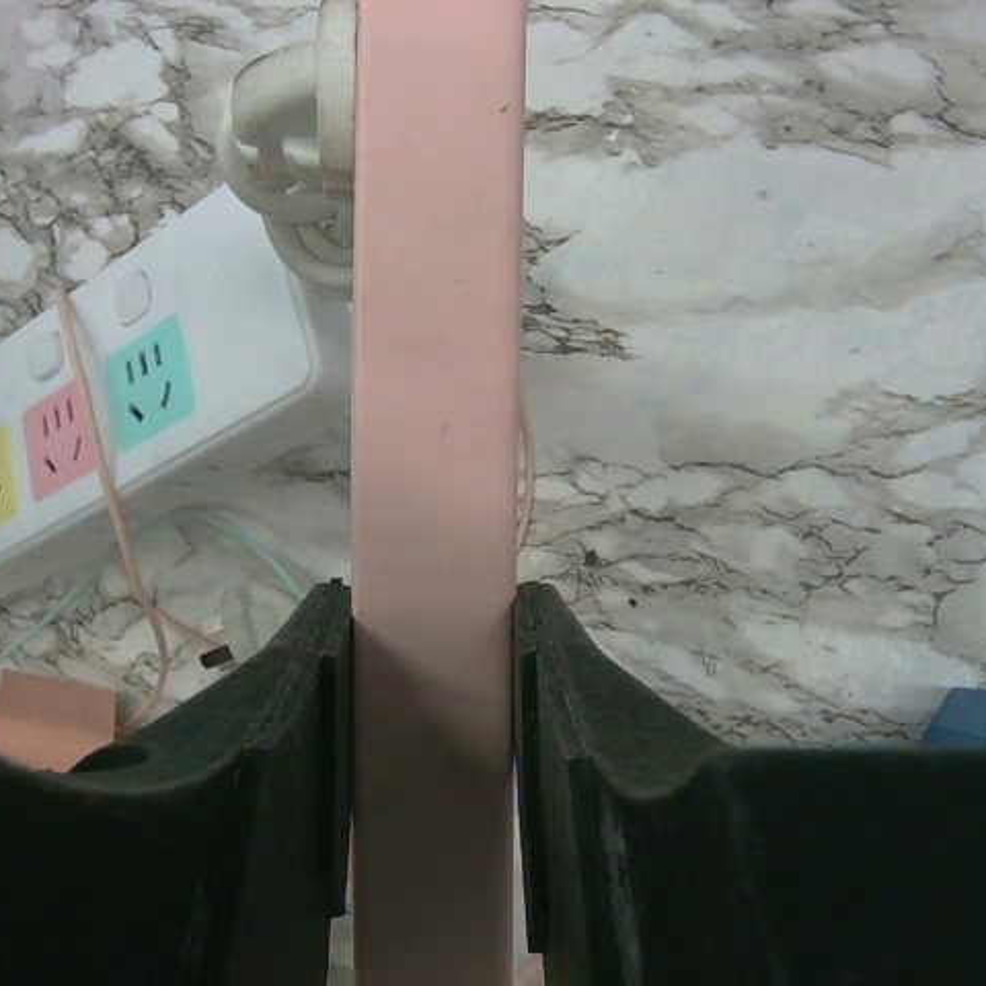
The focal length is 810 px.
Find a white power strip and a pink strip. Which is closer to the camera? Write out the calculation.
White power strip: at (216, 358), depth ≈ 23.9 cm
Pink strip: at (440, 81), depth ≈ 12.4 cm
Depths: 12.4 < 23.9
Closer: pink strip
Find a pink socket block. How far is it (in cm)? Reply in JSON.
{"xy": [56, 426], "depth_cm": 26.9}
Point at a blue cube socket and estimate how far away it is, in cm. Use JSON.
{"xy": [148, 374], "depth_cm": 25.1}
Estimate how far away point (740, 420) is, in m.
0.296
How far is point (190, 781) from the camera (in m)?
0.062
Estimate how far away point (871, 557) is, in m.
0.277
